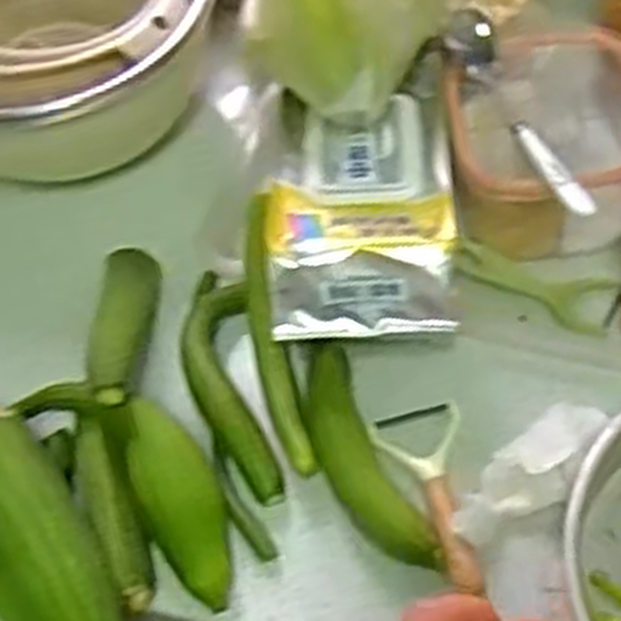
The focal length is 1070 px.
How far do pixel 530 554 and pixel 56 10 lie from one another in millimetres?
523

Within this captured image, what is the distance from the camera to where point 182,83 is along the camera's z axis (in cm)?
78.5

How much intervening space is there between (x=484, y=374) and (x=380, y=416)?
7.5 cm

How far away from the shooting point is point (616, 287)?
72.4 cm

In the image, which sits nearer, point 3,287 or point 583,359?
point 583,359

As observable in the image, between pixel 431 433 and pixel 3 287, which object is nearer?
pixel 431 433

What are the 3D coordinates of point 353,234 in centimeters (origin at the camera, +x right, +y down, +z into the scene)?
(2.7, -4.4, 65.2)

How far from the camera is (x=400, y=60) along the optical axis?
702 millimetres

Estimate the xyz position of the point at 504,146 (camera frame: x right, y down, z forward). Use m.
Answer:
(0.134, -0.111, 0.745)

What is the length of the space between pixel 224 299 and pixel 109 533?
179 millimetres

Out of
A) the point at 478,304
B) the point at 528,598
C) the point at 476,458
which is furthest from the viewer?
the point at 478,304

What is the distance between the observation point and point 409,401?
695 millimetres

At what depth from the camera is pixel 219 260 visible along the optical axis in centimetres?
77.6

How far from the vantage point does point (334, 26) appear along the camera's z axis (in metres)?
0.66

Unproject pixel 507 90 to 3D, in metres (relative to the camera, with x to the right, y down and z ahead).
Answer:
(0.138, -0.151, 0.758)

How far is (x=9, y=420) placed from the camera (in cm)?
64.0

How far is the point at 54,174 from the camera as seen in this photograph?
2.544 feet

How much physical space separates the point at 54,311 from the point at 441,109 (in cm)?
30.3

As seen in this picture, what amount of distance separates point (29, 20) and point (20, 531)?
405 mm

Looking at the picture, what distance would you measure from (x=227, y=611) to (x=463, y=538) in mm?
146

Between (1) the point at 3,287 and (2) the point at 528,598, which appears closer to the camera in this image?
(2) the point at 528,598

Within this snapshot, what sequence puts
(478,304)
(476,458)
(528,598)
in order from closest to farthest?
(528,598), (476,458), (478,304)

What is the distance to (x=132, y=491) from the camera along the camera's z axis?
2.108ft
